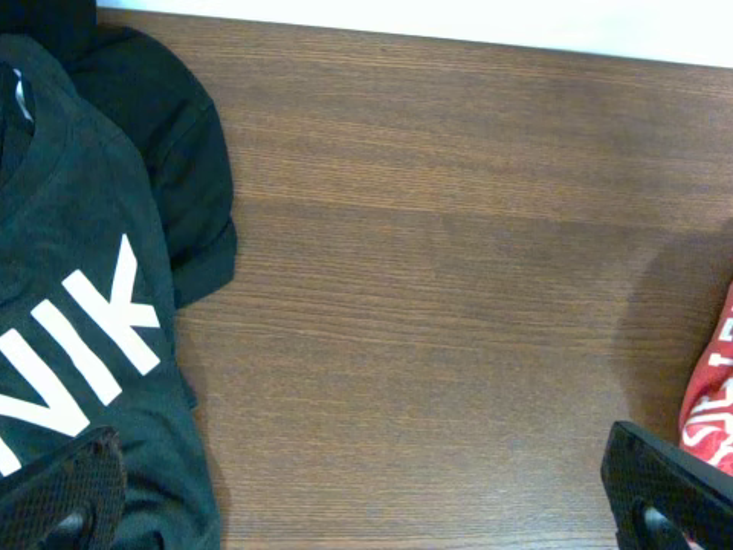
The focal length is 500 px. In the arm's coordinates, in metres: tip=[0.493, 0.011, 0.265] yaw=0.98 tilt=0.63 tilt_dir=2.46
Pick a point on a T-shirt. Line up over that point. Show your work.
T-shirt: pixel (25, 303)
Where the gripper would land: (340, 385)
Gap right in the picture ≈ -0.216 m
Gap up in the picture ≈ 0.054 m
Picture right, in the arm's axes = (cos(yaw), sin(yaw)) = (cos(0.98), sin(0.98)) = (0.557, 0.830)
Picture up, in the arm's axes = (-sin(yaw), cos(yaw)) = (-0.830, 0.557)
Move = gap right * picture right + gap up * picture up = -0.216 * (0.557, 0.830) + 0.054 * (-0.830, 0.557) = (-0.165, -0.149) m
New position = tip + move = (0.493, 0.011) + (-0.165, -0.149) = (0.328, -0.138) m
Length of the move = sqrt((-0.165)^2 + (-0.149)^2) = 0.222 m
Lined up already (within 0.02 m)? 0.222 >= 0.02, so no
